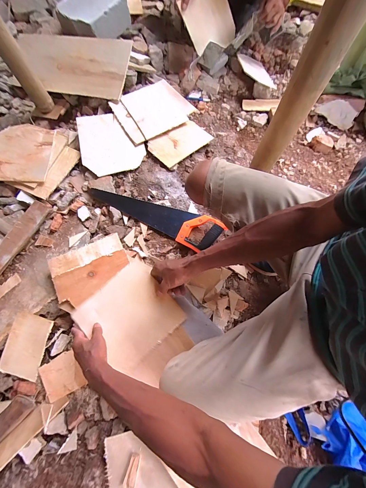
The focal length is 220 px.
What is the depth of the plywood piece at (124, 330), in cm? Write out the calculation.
Endpoints: (84, 301), (157, 385)
Real span ≈ 27.0 cm
Span in pixels = √((157 - 84)² + (385 - 301)²) = 111 px
Distance = focal length × real span / span in pixels = 220 × 27.0 / 111 = 53.5 cm
